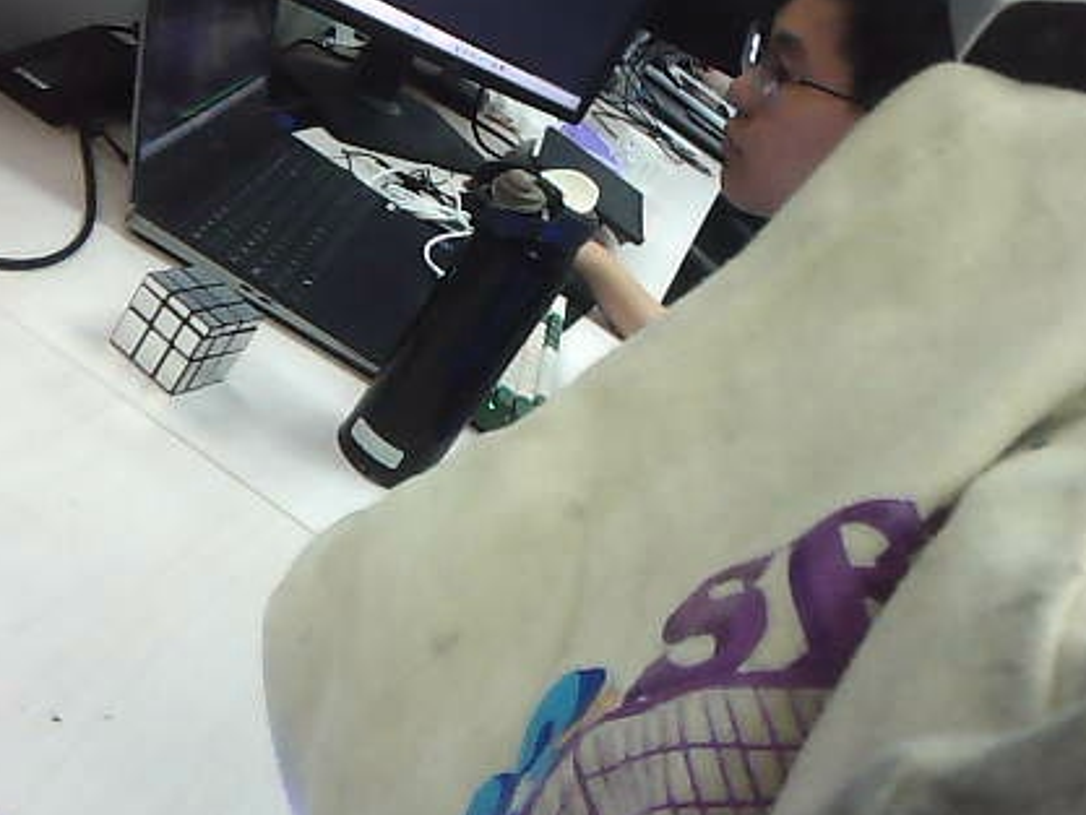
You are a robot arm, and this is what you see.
> To grasp the silver cube, what opening width is needed? No need to be exact.
8 centimeters.
> Tell me how far into the scene the bag sits, measured from the camera. No need to be exact.
14 centimeters.
> I'm wondering how far the silver cube at (186, 329) is from the dark flask at (464, 329). No need to be exact.
18 centimeters.
> Camera distance of the silver cube? No need to be exact.
77 centimeters.
